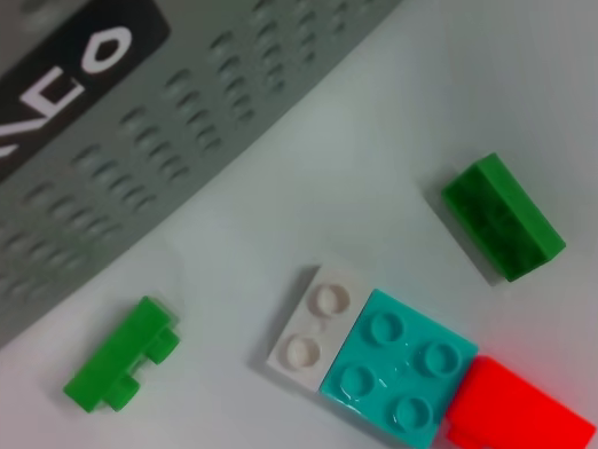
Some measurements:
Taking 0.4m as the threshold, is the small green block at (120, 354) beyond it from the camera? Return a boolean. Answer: False
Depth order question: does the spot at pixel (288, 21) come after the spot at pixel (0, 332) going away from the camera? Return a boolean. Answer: False
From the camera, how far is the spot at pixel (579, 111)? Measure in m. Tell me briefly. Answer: Roughly 0.201m.
